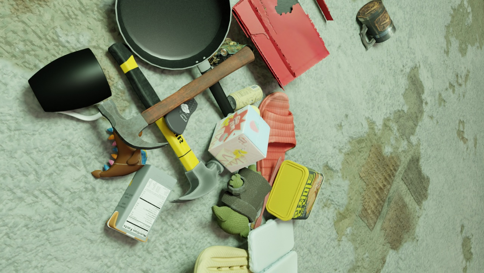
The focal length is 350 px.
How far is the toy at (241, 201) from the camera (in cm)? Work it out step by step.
Edges: (255, 166), (223, 230)
Actual size ≈ 15.3 cm
Size in pixels = √((255 − 223)² + (230 − 166)²) = 72 px
Depth = focal length × actual size / size in pixels = 350 × 15.3 / 72 = 74.4 cm
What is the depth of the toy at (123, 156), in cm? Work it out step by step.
Edges: (118, 133), (95, 178)
Actual size ≈ 8.8 cm
Size in pixels = √((118 − 95)² + (178 − 133)²) = 51 px
Depth = focal length × actual size / size in pixels = 350 × 8.8 / 51 = 60.4 cm
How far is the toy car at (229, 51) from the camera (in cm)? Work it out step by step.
Edges: (209, 63), (250, 46)
Actual size ≈ 9.7 cm
Size in pixels = √((250 − 209)² + (63 − 46)²) = 44 px
Depth = focal length × actual size / size in pixels = 350 × 9.7 / 44 = 77.2 cm
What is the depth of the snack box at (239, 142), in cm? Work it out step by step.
Edges: (212, 155), (268, 125)
Actual size ≈ 13.2 cm
Size in pixels = √((268 − 212)² + (155 − 125)²) = 64 px
Depth = focal length × actual size / size in pixels = 350 × 13.2 / 64 = 72.2 cm
